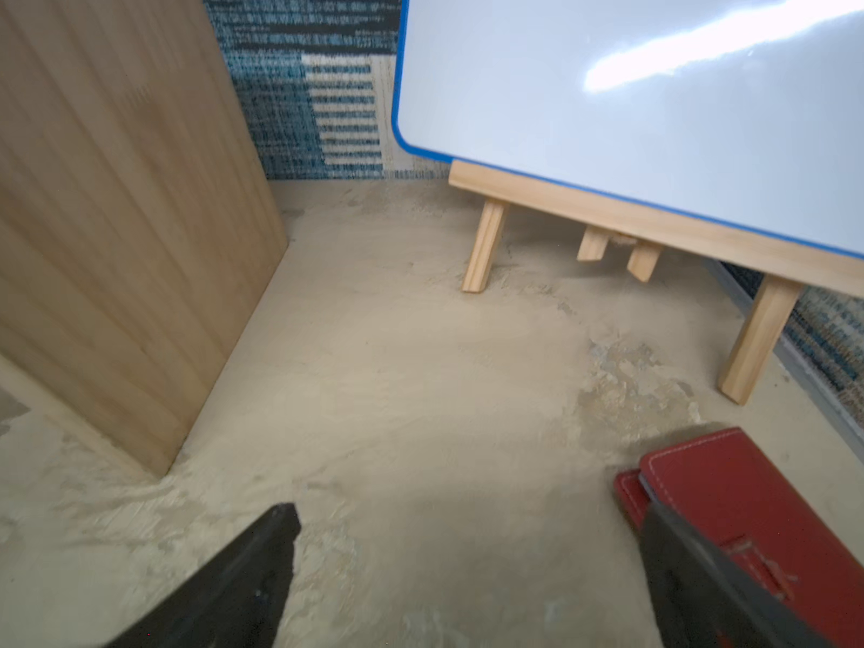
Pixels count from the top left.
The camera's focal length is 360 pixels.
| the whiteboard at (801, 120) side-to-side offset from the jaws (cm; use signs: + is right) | 15 |
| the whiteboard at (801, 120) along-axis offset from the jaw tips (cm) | 13 |
